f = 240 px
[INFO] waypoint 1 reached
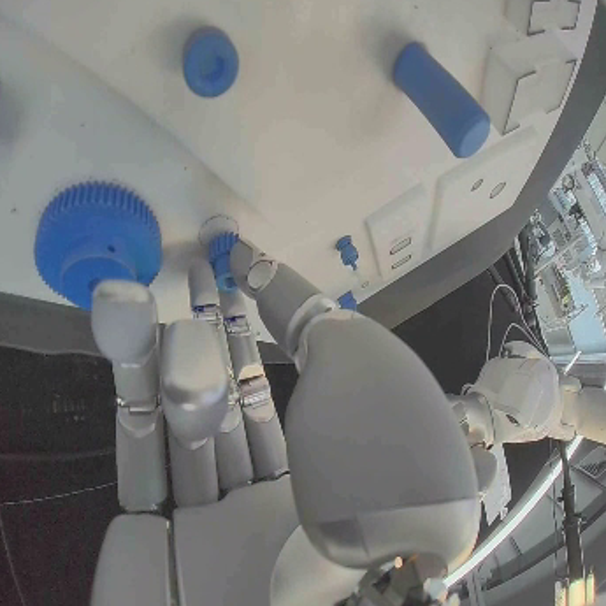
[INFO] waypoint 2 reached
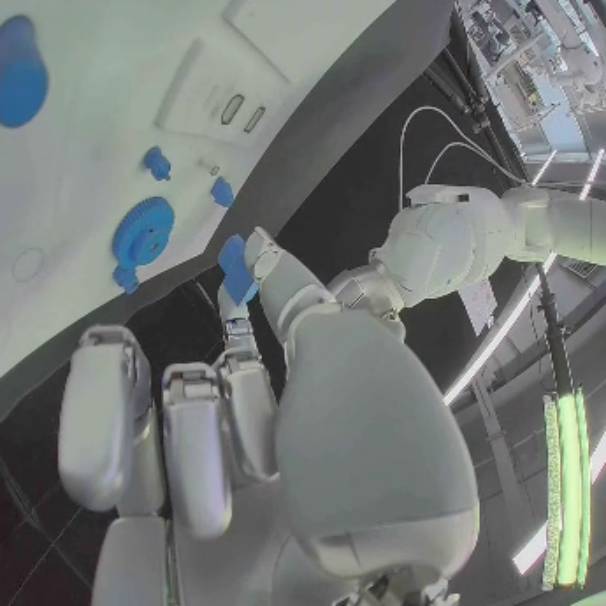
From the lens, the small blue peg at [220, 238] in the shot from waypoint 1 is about 121 mm away.
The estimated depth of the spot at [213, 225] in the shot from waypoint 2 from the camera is 319 mm.
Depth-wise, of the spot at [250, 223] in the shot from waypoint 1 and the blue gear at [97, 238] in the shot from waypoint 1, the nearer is the blue gear at [97, 238] in the shot from waypoint 1.
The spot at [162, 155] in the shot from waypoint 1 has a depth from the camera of 76 mm.
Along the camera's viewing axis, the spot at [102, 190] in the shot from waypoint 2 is 115 mm out.
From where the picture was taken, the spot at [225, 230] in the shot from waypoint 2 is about 375 mm away.
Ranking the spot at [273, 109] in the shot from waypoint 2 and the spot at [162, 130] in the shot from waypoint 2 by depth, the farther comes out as the spot at [273, 109] in the shot from waypoint 2.
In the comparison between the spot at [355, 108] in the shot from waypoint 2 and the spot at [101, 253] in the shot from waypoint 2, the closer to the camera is the spot at [101, 253] in the shot from waypoint 2.
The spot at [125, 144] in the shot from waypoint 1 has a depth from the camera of 65 mm.
